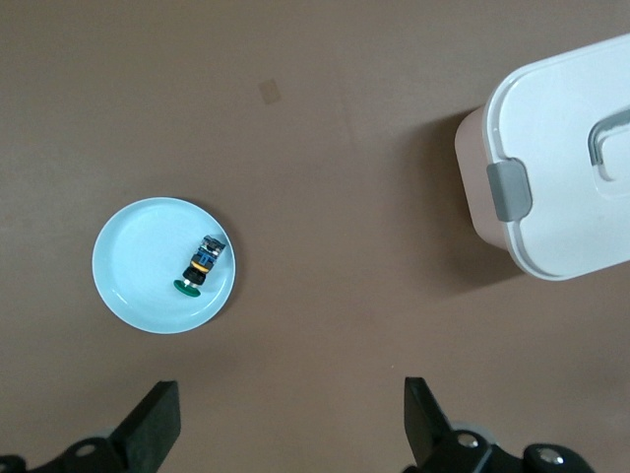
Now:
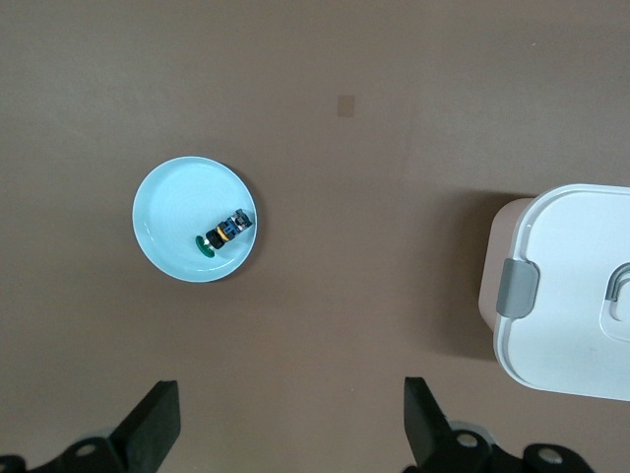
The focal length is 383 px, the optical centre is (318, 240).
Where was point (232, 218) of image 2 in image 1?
[203, 246]
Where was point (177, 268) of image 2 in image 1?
[167, 323]
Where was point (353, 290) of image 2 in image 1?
[352, 268]
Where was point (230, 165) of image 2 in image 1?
[179, 195]
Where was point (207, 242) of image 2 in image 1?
[187, 282]
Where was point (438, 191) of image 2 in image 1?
[392, 138]
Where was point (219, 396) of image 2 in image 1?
[264, 434]
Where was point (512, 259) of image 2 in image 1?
[493, 163]
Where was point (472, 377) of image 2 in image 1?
[498, 303]
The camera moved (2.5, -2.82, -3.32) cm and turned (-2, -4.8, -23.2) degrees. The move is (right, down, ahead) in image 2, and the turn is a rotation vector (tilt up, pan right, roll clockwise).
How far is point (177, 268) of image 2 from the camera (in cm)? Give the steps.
Same point in image 1: (167, 323)
Lens distortion: small
Without the rotation = (167, 323) rotated by (2, 4.8, 23.2) degrees = (186, 250)
Parallax in y = 250 - 268 = -18 px
Pixels from centre = 250 - 240 = 10 px
Depth = (focal length · move down - pixels from centre · move ahead) / parallax = (383 · (-2.82) - 10 · (-3.32)) / (-18) = (-1080.06 - (-33.2)) / (-18) = -1046.86 / (-18) = 58.2 cm
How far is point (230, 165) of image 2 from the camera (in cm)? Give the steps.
Same point in image 1: (179, 195)
Lens distortion: small
Without the rotation = (179, 195) rotated by (2, 4.8, 23.2) degrees = (243, 139)
Parallax in y = 139 - 165 = -26 px
Pixels from centre = 139 - 240 = -101 px
Depth = (focal length · move down - pixels from centre · move ahead) / parallax = (383 · (-2.82) - (-101) · (-3.32)) / (-26) = (-1080.06 - 335.32) / (-26) = -1415.38 / (-26) = 54.4 cm
